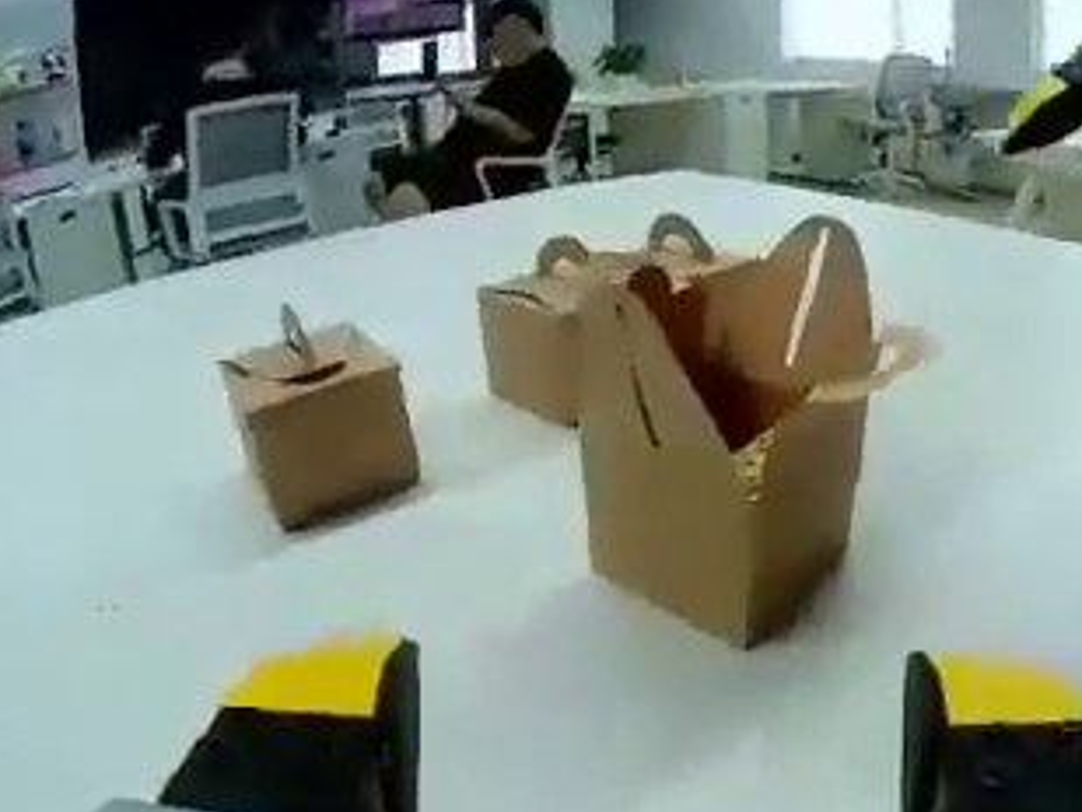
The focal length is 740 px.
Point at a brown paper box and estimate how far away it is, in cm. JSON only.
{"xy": [530, 313], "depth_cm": 49.6}
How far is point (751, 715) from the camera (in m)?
0.27
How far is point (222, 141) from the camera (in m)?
2.25
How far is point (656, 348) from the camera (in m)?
0.28
